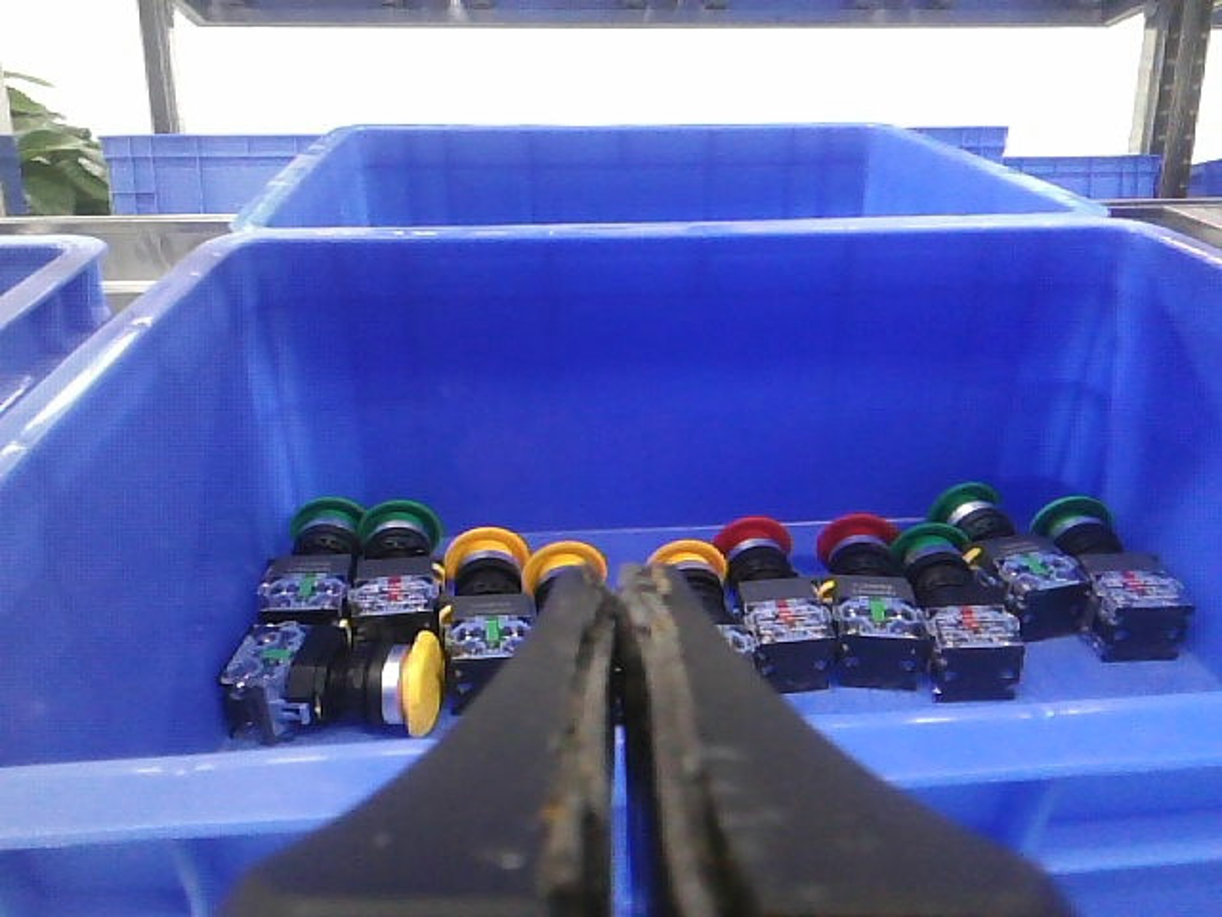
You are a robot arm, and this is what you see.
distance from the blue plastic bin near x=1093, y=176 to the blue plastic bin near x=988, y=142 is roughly 521 mm
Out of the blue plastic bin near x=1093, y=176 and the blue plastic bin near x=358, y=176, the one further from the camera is the blue plastic bin near x=1093, y=176.
